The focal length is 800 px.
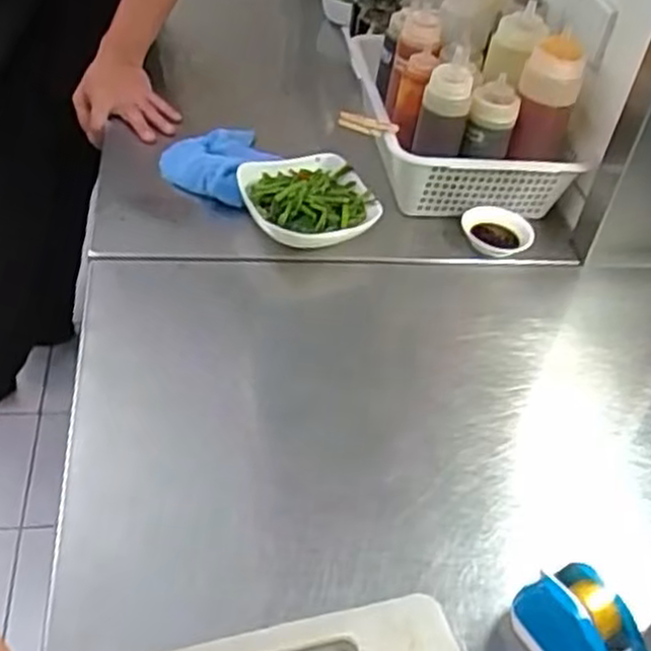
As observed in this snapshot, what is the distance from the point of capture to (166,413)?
73.1 centimetres

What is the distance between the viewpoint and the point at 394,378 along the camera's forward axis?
801 mm

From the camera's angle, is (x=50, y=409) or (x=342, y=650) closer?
(x=342, y=650)

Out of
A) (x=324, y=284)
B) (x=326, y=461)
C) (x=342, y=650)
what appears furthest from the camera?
(x=324, y=284)

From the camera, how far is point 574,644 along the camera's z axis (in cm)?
55.5

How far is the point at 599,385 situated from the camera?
817mm

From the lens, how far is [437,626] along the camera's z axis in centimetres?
57.9

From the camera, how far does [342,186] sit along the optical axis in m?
0.952

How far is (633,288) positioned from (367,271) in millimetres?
322

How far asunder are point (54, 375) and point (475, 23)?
4.008 feet

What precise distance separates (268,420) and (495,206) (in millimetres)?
423

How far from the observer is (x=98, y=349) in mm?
755

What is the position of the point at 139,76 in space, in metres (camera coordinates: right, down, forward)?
(-0.266, -0.356, 1.139)

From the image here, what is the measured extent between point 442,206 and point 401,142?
95 mm

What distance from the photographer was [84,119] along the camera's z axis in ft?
3.602

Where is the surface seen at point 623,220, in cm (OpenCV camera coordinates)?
(36.0, -12.7, 95.5)

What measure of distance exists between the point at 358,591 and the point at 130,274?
43.5 centimetres

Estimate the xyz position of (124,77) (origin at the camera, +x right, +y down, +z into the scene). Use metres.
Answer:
(-0.289, -0.357, 1.146)

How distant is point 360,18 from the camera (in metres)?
1.305

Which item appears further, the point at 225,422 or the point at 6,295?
the point at 6,295

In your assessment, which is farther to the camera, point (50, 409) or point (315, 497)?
point (50, 409)

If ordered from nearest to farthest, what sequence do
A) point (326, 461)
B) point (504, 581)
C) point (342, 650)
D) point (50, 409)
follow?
point (342, 650), point (504, 581), point (326, 461), point (50, 409)

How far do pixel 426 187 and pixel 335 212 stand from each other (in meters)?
0.119
